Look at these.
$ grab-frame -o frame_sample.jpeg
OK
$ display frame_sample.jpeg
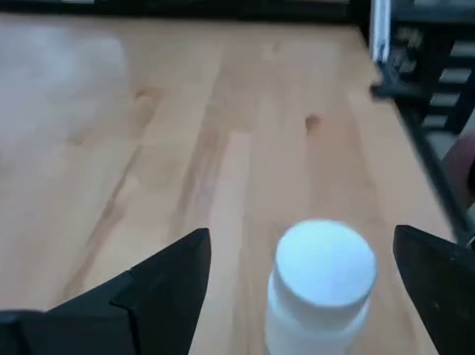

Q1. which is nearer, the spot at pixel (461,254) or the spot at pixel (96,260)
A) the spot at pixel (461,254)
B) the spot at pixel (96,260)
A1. A) the spot at pixel (461,254)

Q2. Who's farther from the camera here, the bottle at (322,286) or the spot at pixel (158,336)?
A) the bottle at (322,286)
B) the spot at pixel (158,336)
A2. A) the bottle at (322,286)

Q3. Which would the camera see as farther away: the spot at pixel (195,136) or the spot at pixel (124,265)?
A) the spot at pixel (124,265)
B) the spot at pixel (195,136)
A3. B) the spot at pixel (195,136)

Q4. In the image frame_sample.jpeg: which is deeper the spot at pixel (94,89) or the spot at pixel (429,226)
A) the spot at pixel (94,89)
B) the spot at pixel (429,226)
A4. A) the spot at pixel (94,89)

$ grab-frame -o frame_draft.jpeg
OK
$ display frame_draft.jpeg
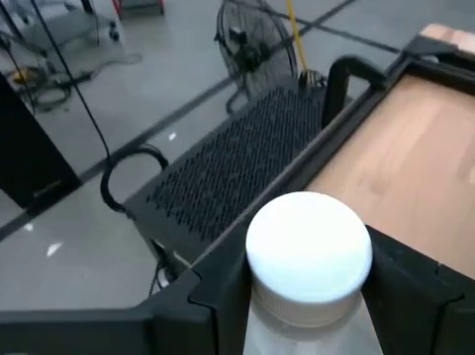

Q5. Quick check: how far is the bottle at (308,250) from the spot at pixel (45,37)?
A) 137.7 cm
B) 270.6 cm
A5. B) 270.6 cm

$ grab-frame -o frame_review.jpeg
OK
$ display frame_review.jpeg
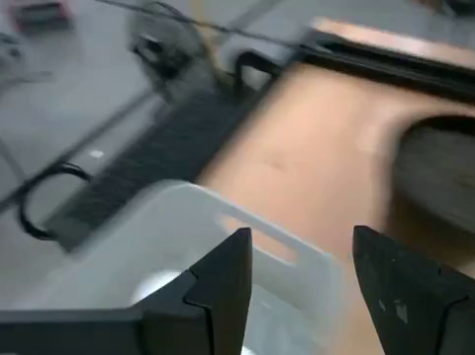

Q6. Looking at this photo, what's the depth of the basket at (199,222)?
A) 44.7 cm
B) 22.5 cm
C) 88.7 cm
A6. B) 22.5 cm

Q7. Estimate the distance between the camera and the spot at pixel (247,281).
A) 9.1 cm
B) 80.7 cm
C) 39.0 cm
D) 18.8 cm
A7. A) 9.1 cm

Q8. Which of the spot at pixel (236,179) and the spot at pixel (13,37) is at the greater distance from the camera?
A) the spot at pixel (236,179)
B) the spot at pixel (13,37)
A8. B) the spot at pixel (13,37)

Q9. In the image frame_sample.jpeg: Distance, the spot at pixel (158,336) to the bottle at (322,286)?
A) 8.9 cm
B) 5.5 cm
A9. B) 5.5 cm

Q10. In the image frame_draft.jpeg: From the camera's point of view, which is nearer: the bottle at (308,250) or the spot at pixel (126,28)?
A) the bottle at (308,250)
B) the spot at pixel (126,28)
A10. A) the bottle at (308,250)

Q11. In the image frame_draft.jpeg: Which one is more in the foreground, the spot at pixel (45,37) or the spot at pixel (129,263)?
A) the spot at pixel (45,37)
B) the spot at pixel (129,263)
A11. B) the spot at pixel (129,263)

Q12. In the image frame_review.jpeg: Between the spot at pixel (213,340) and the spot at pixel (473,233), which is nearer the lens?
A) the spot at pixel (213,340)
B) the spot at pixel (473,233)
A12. A) the spot at pixel (213,340)

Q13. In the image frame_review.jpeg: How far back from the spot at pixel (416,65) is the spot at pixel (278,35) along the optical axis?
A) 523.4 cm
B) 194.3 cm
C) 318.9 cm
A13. B) 194.3 cm

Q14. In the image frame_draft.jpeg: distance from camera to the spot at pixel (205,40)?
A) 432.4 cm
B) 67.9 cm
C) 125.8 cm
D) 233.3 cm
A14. D) 233.3 cm

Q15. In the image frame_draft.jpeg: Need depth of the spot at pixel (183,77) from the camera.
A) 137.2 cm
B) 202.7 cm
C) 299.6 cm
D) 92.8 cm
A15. B) 202.7 cm

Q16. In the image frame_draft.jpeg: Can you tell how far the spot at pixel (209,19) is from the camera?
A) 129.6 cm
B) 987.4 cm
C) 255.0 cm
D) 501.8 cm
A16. C) 255.0 cm

